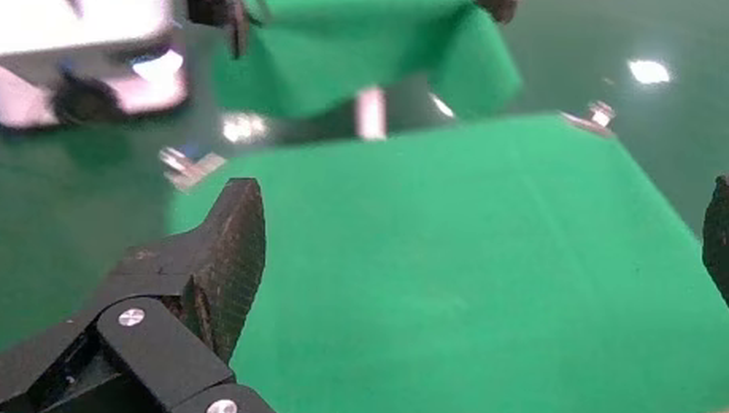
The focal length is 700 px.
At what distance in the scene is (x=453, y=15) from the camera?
25.02 inches

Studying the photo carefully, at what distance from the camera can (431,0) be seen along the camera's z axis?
2.053 feet

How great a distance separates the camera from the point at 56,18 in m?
0.744

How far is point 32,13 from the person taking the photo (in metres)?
0.739

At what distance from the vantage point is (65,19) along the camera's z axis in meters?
0.745
